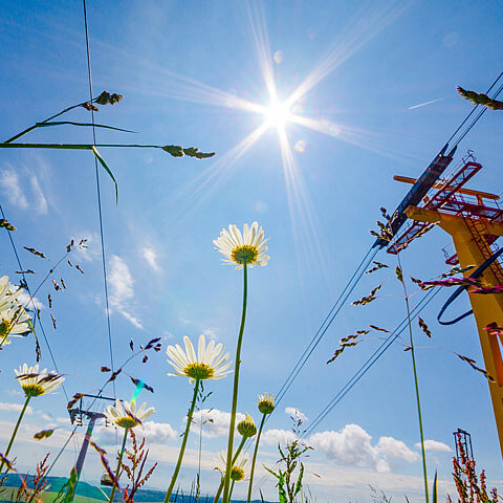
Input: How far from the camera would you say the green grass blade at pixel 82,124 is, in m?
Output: 0.327 m or so.
